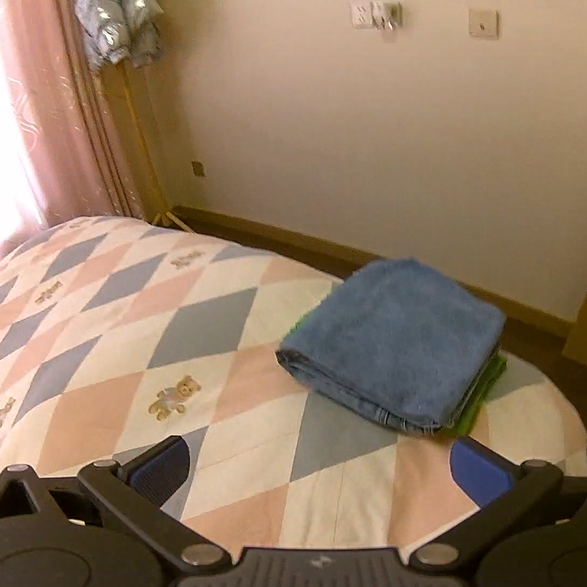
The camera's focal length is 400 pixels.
Is the folded blue towel at (x=398, y=338) narrow enough for gripper fingers that max out at 10 centimeters? Return a boolean.

False

To get the green cloth at (x=481, y=389) to the horizontal middle of the wrist-camera image, which way does it need to be moved sideways?

Left

What is the camera-frame offset (left/right, up/down, forward/back) of the folded blue towel at (x=398, y=338) relative to the green cloth at (x=481, y=389)?

Left: 10 centimeters, up: 6 centimeters, forward: 2 centimeters

